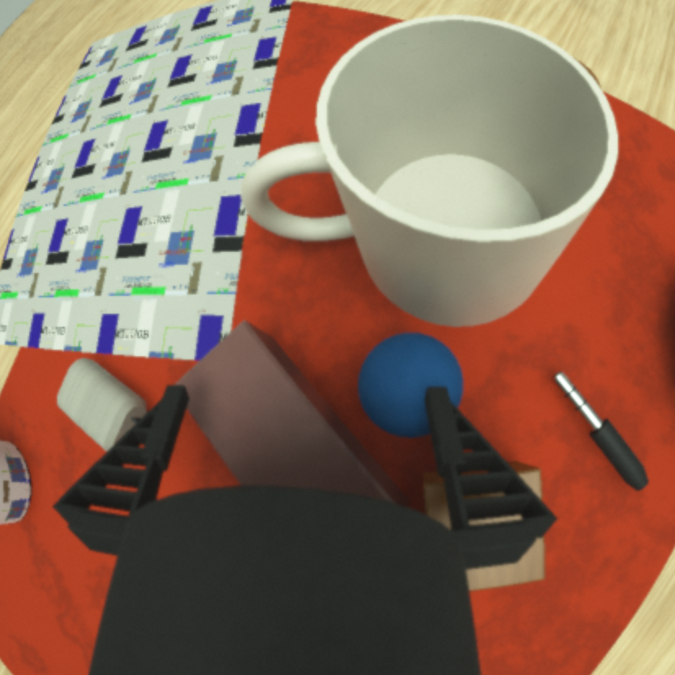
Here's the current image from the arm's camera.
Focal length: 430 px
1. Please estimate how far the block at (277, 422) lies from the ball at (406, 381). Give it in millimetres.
Approximately 48 mm
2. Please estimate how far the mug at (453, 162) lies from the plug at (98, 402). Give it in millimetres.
Approximately 208 mm
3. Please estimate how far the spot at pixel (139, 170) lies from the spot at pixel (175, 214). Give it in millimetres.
Approximately 52 mm
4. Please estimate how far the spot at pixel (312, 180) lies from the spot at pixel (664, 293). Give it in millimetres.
Approximately 185 mm
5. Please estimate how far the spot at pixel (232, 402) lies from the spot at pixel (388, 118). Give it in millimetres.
Approximately 128 mm
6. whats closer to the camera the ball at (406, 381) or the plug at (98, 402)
The ball
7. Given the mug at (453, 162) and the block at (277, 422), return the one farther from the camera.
The mug
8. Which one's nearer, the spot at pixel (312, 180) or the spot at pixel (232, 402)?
The spot at pixel (232, 402)
